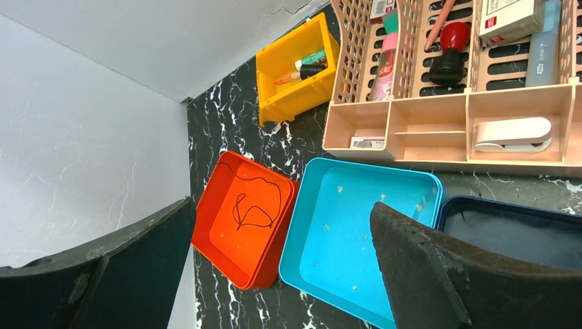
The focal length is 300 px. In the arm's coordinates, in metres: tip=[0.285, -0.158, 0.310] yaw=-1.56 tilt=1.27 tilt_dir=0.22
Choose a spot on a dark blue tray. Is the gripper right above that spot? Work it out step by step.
Dark blue tray: at (532, 234)
Where the gripper would land: (410, 243)
Gap right in the image ≈ 0.124 m
Gap up in the image ≈ 0.002 m
Image right, in the arm's axes = (cos(yaw), sin(yaw)) = (cos(-1.56), sin(-1.56)) = (0.011, -1.000)
Image up, in the arm's axes = (-sin(yaw), cos(yaw)) = (1.000, 0.011)
Move = gap right · image right + gap up · image up = 0.124 · (0.011, -1.000) + 0.002 · (1.000, 0.011) = (0.003, -0.124) m
New position = tip + move = (0.285, -0.158) + (0.003, -0.124) = (0.288, -0.282) m
Length of the move = √(0.003² + (-0.124)²) = 0.124 m
Lined up (within 0.02 m)? 0.124 ≥ 0.02, so no
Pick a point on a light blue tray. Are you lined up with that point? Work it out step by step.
Light blue tray: at (328, 266)
Where the gripper would land: (410, 243)
Gap right in the image ≈ -0.119 m
Gap up in the image ≈ -0.028 m
Image right, in the arm's axes = (cos(yaw), sin(yaw)) = (cos(-1.56), sin(-1.56)) = (0.011, -1.000)
Image up, in the arm's axes = (-sin(yaw), cos(yaw)) = (1.000, 0.011)
Move = gap right · image right + gap up · image up = -0.119 · (0.011, -1.000) + (-0.028) · (1.000, 0.011) = (-0.029, 0.119) m
New position = tip + move = (0.285, -0.158) + (-0.029, 0.119) = (0.256, -0.039) m
Length of the move = √((-0.029)² + 0.119²) = 0.122 m
Lined up (within 0.02 m)? 0.122 ≥ 0.02, so no
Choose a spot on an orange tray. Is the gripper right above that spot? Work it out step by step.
Orange tray: at (247, 200)
Where the gripper would land: (410, 243)
Gap right in the image ≈ -0.280 m
Gap up in the image ≈ 0.092 m
Image right, in the arm's axes = (cos(yaw), sin(yaw)) = (cos(-1.56), sin(-1.56)) = (0.011, -1.000)
Image up, in the arm's axes = (-sin(yaw), cos(yaw)) = (1.000, 0.011)
Move = gap right · image right + gap up · image up = -0.280 · (0.011, -1.000) + 0.092 · (1.000, 0.011) = (0.089, 0.281) m
New position = tip + move = (0.285, -0.158) + (0.089, 0.281) = (0.374, 0.123) m
Length of the move = √(0.089² + 0.281²) = 0.295 m
Lined up (within 0.02 m)? 0.295 ≥ 0.02, so no
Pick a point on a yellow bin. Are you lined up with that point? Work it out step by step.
Yellow bin: at (287, 99)
Where the gripper would land: (410, 243)
Gap right in the image ≈ -0.147 m
Gap up in the image ≈ 0.233 m
Image right, in the arm's axes = (cos(yaw), sin(yaw)) = (cos(-1.56), sin(-1.56)) = (0.011, -1.000)
Image up, in the arm's axes = (-sin(yaw), cos(yaw)) = (1.000, 0.011)
Move = gap right · image right + gap up · image up = -0.147 · (0.011, -1.000) + 0.233 · (1.000, 0.011) = (0.231, 0.150) m
New position = tip + move = (0.285, -0.158) + (0.231, 0.150) = (0.516, -0.008) m
Length of the move = √(0.231² + 0.150²) = 0.275 m
Lined up (within 0.02 m)? 0.275 ≥ 0.02, so no
